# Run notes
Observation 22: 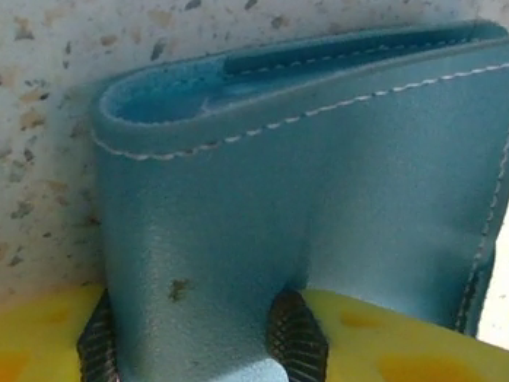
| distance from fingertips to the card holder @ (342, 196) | 31 mm |
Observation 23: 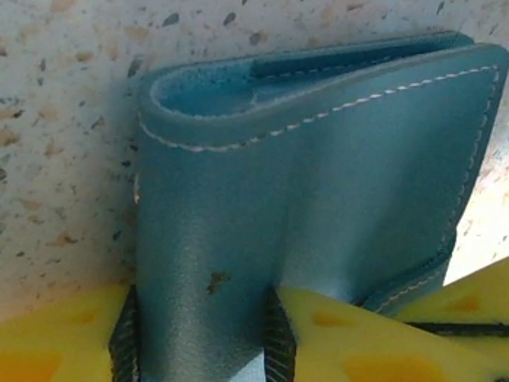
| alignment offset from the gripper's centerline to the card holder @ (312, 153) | right: 15 mm; up: 30 mm |
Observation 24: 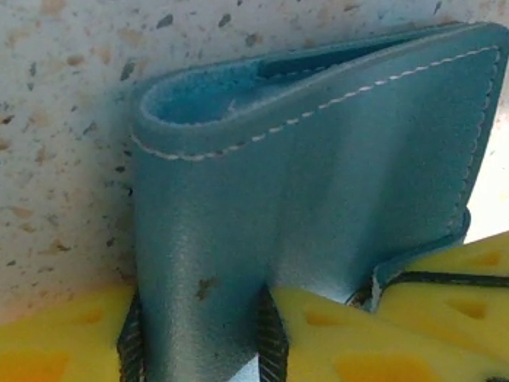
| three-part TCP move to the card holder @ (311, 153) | right: 15 mm; up: 31 mm; forward: 0 mm |
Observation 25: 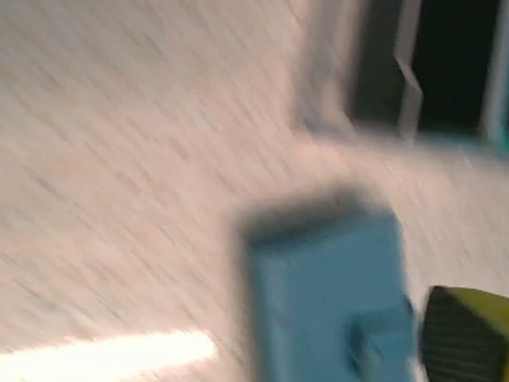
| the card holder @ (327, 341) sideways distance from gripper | right: 49 mm |
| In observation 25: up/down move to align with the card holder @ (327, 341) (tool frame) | down: 111 mm |
